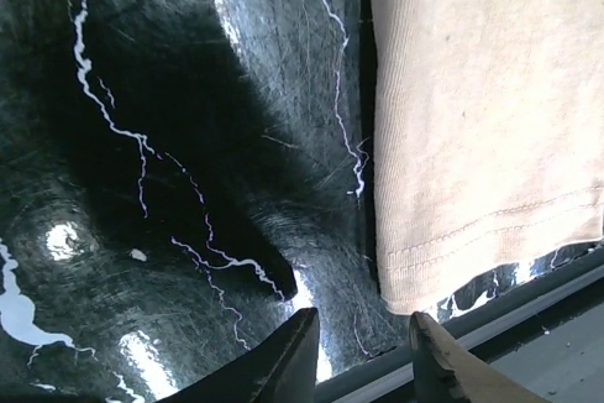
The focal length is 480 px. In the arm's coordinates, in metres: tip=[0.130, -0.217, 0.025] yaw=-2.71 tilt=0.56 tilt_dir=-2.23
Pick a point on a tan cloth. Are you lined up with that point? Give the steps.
Tan cloth: at (514, 61)
Spot straight below the gripper: (339, 291)
Error right in the image ~ 0.054 m
Error up in the image ~ 0.070 m
Image right, in the arm's axes = (cos(yaw), sin(yaw)) = (cos(-2.71), sin(-2.71)) = (-0.908, -0.418)
Image up, in the arm's axes = (-sin(yaw), cos(yaw)) = (0.418, -0.908)
Move = error right * image right + error up * image up = 0.054 * (-0.908, -0.418) + 0.070 * (0.418, -0.908) = (-0.020, -0.086) m
Goal = tip + move = (0.130, -0.217) + (-0.020, -0.086) = (0.110, -0.303) m
Length of the move = sqrt((-0.020)**2 + (-0.086)**2) = 0.088 m
Lined up (within 0.02 m)? 0.088 >= 0.02, so no
